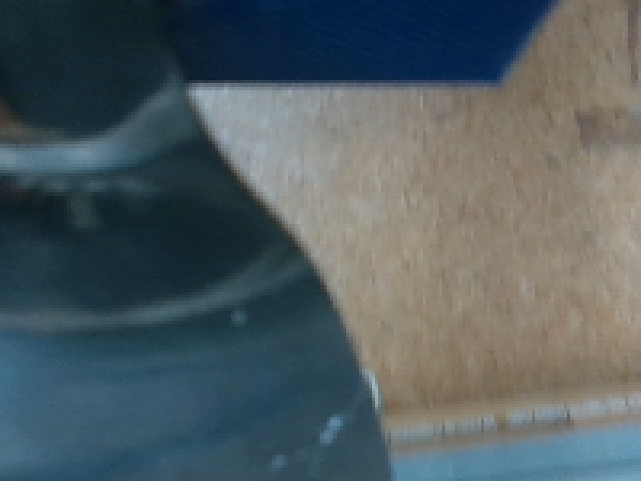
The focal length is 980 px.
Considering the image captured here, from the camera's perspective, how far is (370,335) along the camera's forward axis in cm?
29.9

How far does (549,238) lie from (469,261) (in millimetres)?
23

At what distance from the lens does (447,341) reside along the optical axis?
297 millimetres

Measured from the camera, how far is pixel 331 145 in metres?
0.28

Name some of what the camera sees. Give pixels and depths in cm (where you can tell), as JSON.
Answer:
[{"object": "wooden table", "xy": [540, 213], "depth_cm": 28.5}, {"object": "dark metal blade", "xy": [75, 373]}]

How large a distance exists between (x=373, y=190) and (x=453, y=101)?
0.111 ft

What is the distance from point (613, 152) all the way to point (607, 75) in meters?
0.02

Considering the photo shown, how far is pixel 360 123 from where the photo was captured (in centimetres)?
28.1

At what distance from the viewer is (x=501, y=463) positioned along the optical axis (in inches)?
9.21

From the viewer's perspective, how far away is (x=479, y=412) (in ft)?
0.99

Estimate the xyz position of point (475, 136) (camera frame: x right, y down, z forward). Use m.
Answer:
(0.044, -0.029, 0.280)

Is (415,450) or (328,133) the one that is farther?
(328,133)

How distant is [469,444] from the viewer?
237 mm

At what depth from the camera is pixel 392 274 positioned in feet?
0.96

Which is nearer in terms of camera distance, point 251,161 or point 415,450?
point 415,450

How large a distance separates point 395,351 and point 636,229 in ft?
0.25

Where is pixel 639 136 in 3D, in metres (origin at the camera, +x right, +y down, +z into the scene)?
(0.087, -0.028, 0.277)

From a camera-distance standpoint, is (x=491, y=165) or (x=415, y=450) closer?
(x=415, y=450)
